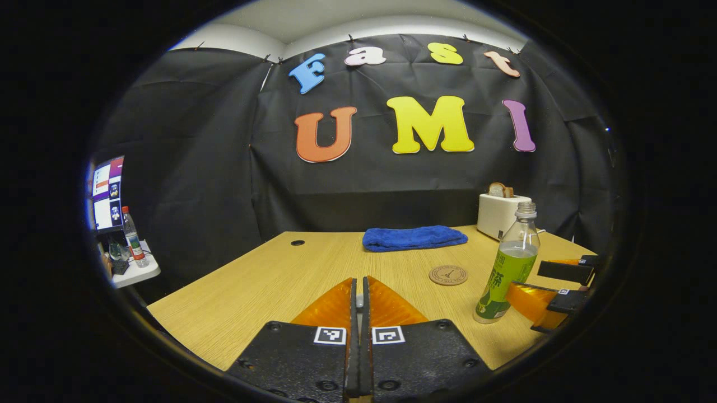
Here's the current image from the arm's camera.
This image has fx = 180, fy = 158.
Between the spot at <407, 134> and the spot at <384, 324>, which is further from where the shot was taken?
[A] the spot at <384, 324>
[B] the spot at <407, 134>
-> [B]
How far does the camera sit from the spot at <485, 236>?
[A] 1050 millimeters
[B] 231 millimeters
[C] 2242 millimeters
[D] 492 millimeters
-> [D]
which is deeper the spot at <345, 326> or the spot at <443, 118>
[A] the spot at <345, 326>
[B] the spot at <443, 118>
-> [B]
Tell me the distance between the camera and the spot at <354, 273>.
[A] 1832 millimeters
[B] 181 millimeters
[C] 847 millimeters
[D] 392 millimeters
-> [D]
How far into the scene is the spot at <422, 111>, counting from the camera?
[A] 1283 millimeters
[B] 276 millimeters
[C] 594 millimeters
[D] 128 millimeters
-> [C]
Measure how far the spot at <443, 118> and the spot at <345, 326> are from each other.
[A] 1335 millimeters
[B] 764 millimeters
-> [B]
